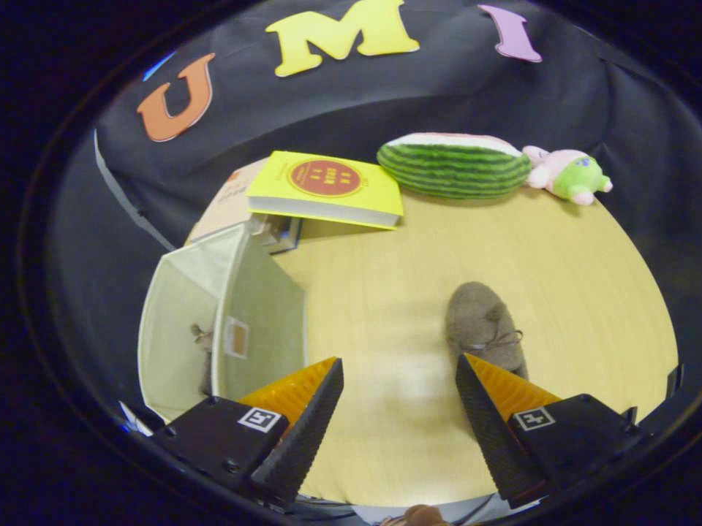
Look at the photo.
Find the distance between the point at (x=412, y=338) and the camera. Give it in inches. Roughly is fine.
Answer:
11 inches
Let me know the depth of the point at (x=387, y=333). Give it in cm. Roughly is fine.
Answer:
30 centimeters
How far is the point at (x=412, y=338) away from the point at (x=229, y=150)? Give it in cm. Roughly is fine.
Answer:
73 centimeters
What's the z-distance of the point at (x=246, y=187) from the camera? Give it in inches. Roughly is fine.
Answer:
18 inches
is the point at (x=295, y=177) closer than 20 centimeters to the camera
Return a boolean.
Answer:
false
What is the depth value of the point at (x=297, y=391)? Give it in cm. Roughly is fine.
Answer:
10 centimeters
